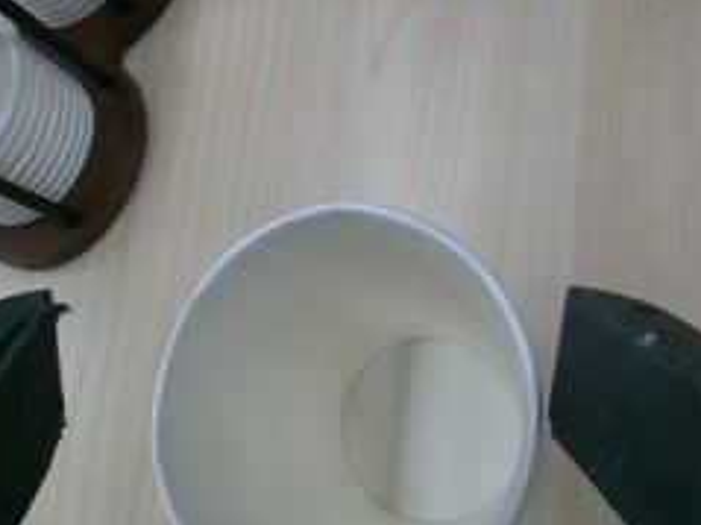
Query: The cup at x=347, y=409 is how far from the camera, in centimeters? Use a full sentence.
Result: From the lens, the cup at x=347, y=409 is about 20.4 cm away.
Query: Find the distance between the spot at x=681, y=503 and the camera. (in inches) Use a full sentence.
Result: Seen from the camera, the spot at x=681, y=503 lies at a depth of 2.9 in.
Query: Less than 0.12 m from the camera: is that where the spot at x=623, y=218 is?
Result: no
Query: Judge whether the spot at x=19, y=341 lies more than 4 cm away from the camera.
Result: yes
